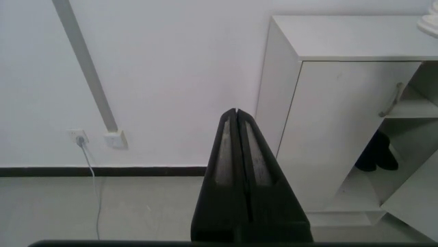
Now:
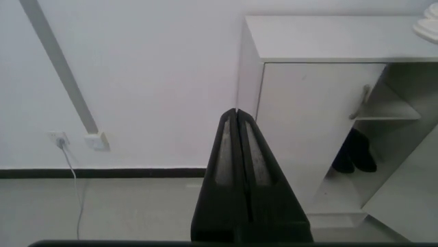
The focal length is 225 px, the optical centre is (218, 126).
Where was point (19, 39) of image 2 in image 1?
[47, 39]
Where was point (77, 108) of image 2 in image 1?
[100, 106]
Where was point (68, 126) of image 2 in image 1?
[89, 125]
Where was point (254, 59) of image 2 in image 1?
[288, 58]
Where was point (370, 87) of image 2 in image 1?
[403, 85]
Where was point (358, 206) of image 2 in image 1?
[377, 204]
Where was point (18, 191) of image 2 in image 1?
[37, 188]
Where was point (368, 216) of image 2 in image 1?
[387, 214]
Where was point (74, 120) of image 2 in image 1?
[96, 118]
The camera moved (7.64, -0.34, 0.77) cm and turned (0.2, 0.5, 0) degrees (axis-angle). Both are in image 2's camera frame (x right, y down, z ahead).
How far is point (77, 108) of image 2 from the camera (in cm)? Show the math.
In image 1: (100, 106)
Lens distortion: small
Corrected for the turn = (100, 106) rotated by (-0.2, -0.5, 0) degrees = (98, 107)
Shift in x = 98 - 77 = 21 px
Pixels from centre = 98 - 218 = -120 px
Depth = (focal length * move right - pixels from centre * move ahead) / shift = (225 * 7.64 - (-120) * 0.77) / 21 = (1719 - (-92.4)) / 21 = 1811.4 / 21 = 86.3 cm
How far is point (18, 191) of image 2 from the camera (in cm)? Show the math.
In image 1: (37, 188)
Lens distortion: small
Corrected for the turn = (37, 188) rotated by (-0.2, -0.5, 0) degrees = (34, 189)
Shift in x = 34 - 18 = 16 px
Pixels from centre = 34 - 218 = -184 px
Depth = (focal length * move right - pixels from centre * move ahead) / shift = (225 * 7.64 - (-184) * 0.77) / 16 = (1719 - (-141.68)) / 16 = 1860.68 / 16 = 116.3 cm
